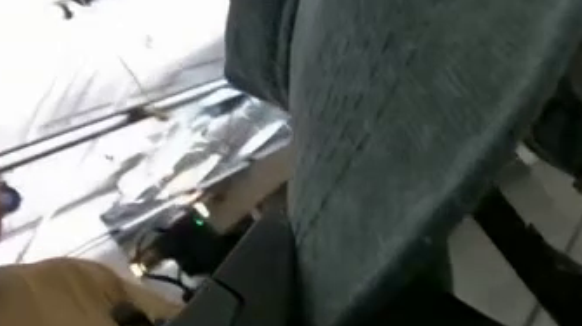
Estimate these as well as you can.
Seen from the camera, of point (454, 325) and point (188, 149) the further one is point (188, 149).
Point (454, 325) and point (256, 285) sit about 0.024 meters from each other.
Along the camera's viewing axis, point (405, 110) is 0.078 meters out.
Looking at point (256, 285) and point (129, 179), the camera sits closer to point (256, 285).
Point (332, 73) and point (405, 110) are 0.016 meters apart.
